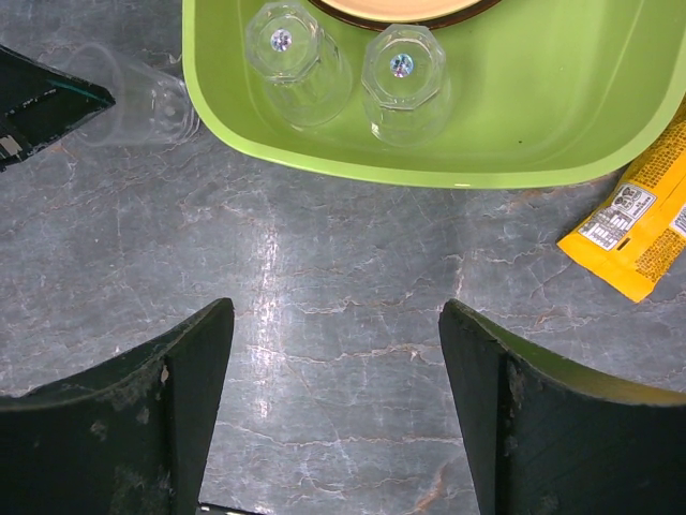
which of the spot at pixel (18, 208) and the spot at pixel (338, 243) does the camera see from farther away
Format: JSON Answer: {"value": "spot at pixel (18, 208)"}
Please report the distance between the lens and the spot at pixel (193, 170). [centimeters] Format: JSON Answer: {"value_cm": 34.0}
Where along the depth axis is the spot at pixel (176, 114), counting from the camera in centimeters? Format: JSON Answer: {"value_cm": 34.0}
Can you estimate how far the spot at pixel (193, 170) is from the spot at pixel (40, 40) in centimeters? Format: JSON Answer: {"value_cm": 18.3}
depth from camera for the spot at pixel (447, 464)
[centimeters] Format: JSON Answer: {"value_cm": 31.7}
What distance is the spot at pixel (40, 40) from the camera at in centimeters? Format: JSON Answer: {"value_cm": 35.9}
In this picture, how far from the camera is the spot at pixel (666, 86) in centimeters? Format: JSON Answer: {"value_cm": 20.7}
From the spot at pixel (666, 86), how far is the spot at pixel (176, 114) in centimeters? Format: JSON Answer: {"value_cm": 32.7}
